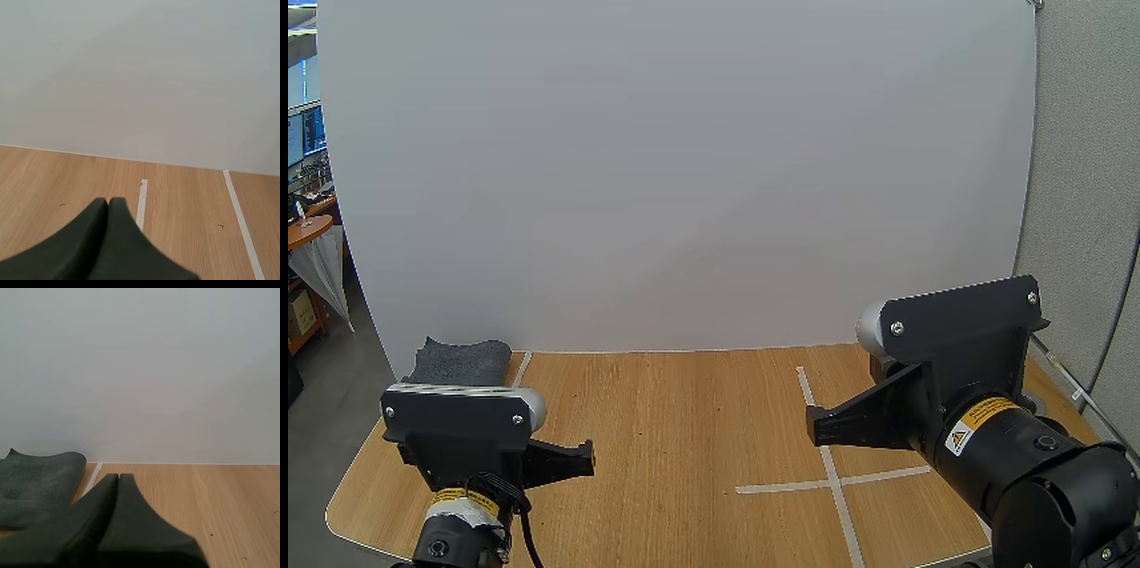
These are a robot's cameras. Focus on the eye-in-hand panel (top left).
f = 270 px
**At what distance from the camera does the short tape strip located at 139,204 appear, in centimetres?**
44.8

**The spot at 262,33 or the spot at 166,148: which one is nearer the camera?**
spot at 262,33

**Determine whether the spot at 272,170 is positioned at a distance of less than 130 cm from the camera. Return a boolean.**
True

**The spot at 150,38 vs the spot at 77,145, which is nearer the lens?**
spot at 150,38

